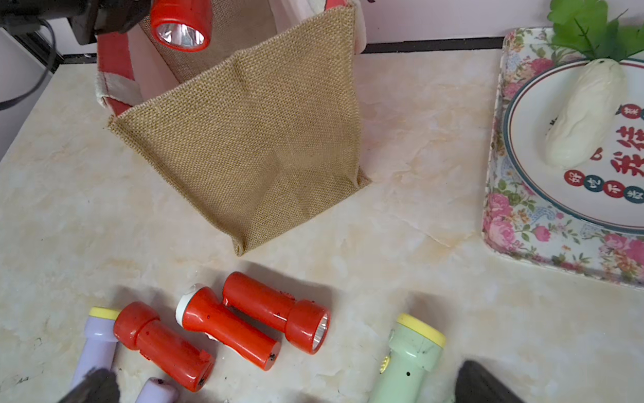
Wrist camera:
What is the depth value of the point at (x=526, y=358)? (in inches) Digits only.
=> 13.7
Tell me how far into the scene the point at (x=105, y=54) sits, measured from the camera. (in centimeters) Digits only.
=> 27.6
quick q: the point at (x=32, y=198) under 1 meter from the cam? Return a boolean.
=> true
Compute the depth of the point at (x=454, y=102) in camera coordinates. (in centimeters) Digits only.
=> 47.5
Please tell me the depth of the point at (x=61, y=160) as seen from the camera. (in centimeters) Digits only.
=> 56.9
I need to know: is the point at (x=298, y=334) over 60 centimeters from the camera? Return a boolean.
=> false
